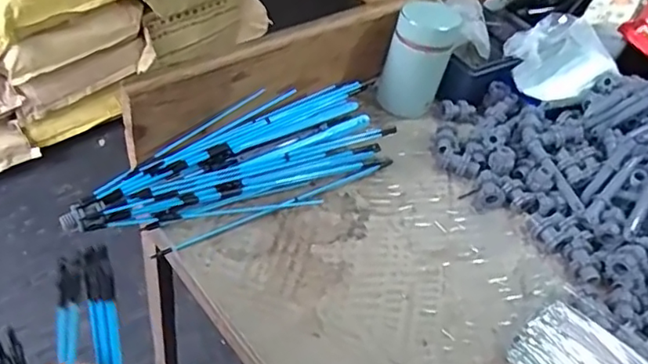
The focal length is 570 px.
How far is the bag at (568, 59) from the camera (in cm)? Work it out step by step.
Edge pixels: (516, 87), (597, 34)
Real size ~ 11.0 cm
Size in pixels = sqrt((597 - 516)**2 + (87 - 34)**2) = 97 px
Distance from the camera = focal length * real size / size in pixels = 570 * 11.0 / 97 = 64.6 cm
